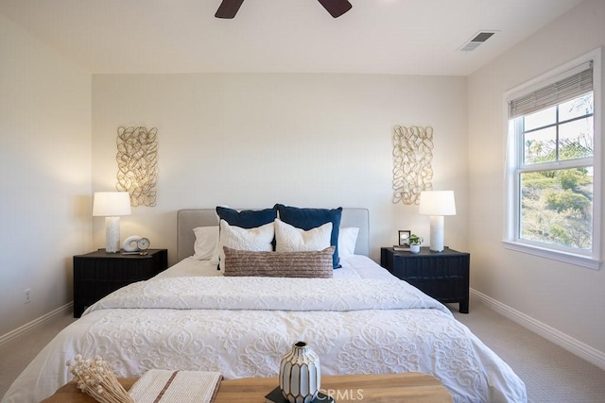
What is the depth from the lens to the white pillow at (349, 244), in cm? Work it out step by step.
Edge pixels: (349, 227), (347, 257)
Actual size parallel to the image plane ≈ 31.9 cm
Apparent size = √((349 − 347)² + (257 − 227)²) = 30 px
Focal length ≈ 310 px
Depth = focal length × actual size ÷ apparent size = 310 × 31.9 ÷ 30 = 329.6 cm
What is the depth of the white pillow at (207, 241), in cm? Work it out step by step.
Edge pixels: (205, 226), (205, 260)
Actual size parallel to the image plane ≈ 35.2 cm
Apparent size = 260 − 226 = 34 px
Depth = focal length × actual size ÷ apparent size = 310 × 35.2 ÷ 34 = 320.9 cm
